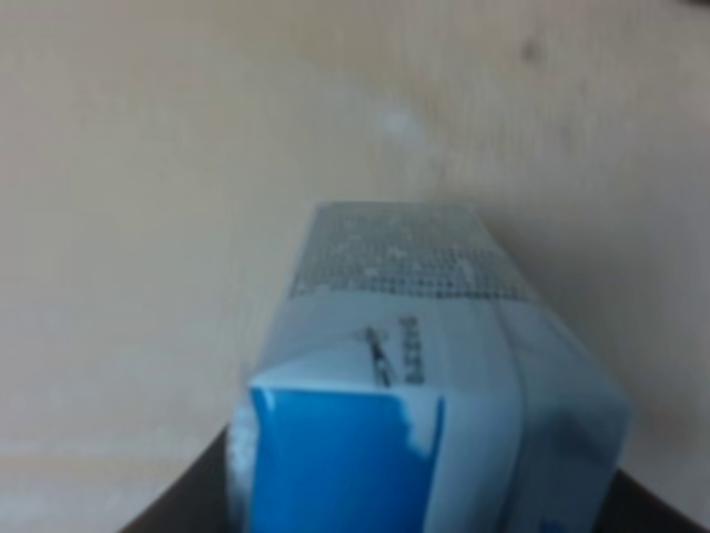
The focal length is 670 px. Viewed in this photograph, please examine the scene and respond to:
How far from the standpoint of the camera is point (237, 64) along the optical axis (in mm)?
252

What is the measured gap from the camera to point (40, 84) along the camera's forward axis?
9.80 inches

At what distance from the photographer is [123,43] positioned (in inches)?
9.76

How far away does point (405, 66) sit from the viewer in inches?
10.10

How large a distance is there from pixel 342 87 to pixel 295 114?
0.021m

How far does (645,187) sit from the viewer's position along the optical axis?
0.272 m

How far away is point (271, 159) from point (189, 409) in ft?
0.353

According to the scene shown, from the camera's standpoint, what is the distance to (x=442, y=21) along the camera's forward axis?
0.254 meters

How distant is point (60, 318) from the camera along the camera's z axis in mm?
267

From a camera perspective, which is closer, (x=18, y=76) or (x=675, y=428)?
(x=18, y=76)

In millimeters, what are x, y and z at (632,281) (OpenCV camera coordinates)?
(115, 8, 281)

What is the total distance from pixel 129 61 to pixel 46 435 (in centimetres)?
15.2

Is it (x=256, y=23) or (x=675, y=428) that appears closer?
(x=256, y=23)

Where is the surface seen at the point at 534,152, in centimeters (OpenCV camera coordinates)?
(7.1, -4.3, 26.6)

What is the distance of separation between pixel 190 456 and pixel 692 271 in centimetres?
22.2

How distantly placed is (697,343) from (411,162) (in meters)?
0.145

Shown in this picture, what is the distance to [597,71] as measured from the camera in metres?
0.262

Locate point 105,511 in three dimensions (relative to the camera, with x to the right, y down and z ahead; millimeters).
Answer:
(-104, 104, 285)

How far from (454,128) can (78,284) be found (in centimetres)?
15.8

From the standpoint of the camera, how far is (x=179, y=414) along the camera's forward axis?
279 millimetres
